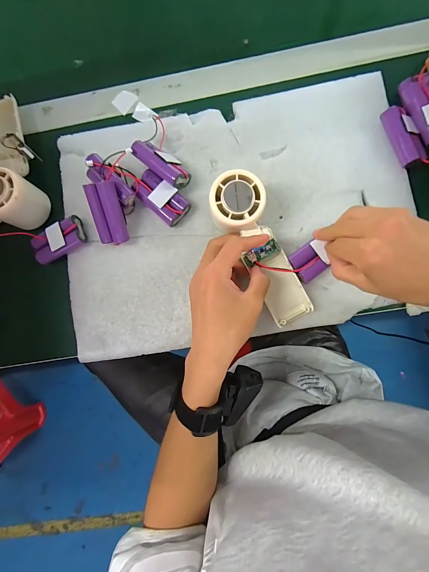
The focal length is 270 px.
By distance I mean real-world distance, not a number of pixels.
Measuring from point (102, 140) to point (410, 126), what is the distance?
1.187ft

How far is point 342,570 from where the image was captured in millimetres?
168

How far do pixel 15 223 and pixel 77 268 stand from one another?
0.091 m

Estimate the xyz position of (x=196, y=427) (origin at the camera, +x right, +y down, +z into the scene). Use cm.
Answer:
(-1.7, 13.7, 25.8)

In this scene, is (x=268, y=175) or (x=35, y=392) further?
(x=35, y=392)

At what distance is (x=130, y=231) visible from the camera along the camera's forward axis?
321 mm

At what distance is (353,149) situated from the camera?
306 mm

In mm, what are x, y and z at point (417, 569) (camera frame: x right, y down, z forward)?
(115, 160, 149)

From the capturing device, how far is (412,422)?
0.284 meters

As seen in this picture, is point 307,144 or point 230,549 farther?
point 307,144

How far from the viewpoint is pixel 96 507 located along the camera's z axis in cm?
103.2

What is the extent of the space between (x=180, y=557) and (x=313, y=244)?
326 millimetres

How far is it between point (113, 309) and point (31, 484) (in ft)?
3.785

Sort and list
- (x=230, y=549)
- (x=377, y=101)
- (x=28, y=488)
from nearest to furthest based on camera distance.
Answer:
(x=230, y=549)
(x=377, y=101)
(x=28, y=488)

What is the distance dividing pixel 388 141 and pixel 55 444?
134.1 centimetres

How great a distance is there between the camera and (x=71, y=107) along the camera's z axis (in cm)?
35.9

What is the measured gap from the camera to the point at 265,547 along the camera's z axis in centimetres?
20.3

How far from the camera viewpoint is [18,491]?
102.3cm

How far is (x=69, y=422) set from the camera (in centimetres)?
107.2

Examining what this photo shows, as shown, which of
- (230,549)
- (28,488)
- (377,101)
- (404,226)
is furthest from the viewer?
(28,488)

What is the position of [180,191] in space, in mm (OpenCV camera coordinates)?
(-40, -114, 321)

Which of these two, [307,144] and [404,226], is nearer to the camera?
[404,226]

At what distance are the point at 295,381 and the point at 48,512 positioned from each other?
124.5 centimetres
